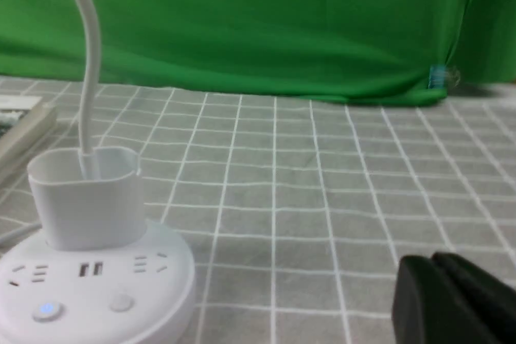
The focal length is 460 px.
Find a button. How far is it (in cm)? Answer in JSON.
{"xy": [48, 312], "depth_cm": 26.8}
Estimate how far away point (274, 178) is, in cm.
46.2
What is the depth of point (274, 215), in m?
0.411
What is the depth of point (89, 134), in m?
0.305
